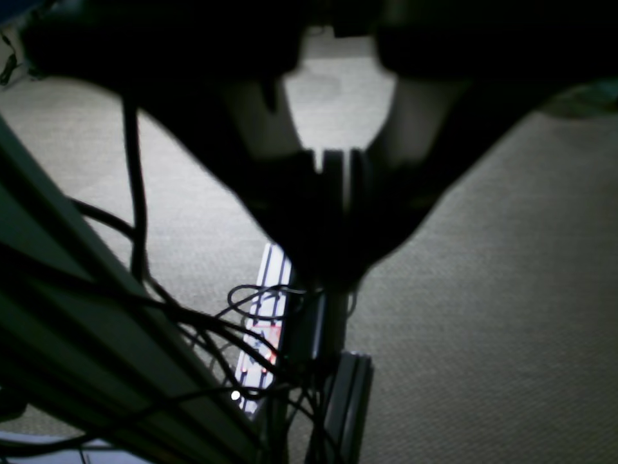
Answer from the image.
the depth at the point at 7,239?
14.3 cm
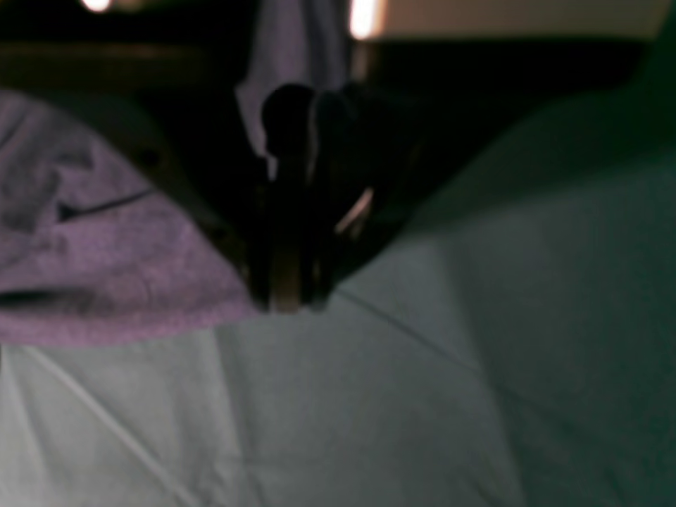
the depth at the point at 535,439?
14.9 cm
